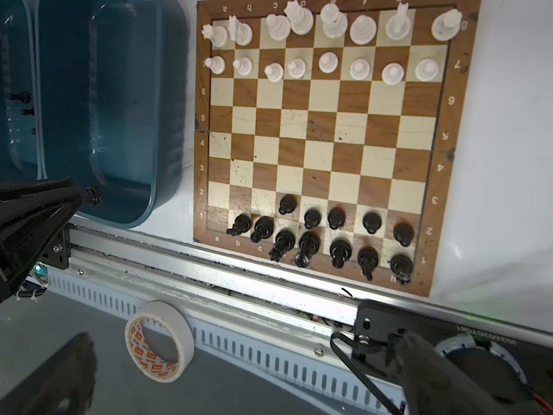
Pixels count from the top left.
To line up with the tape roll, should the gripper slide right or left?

left

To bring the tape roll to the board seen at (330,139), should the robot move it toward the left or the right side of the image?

right

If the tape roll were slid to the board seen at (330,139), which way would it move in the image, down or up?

up

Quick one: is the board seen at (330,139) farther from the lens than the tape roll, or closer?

closer

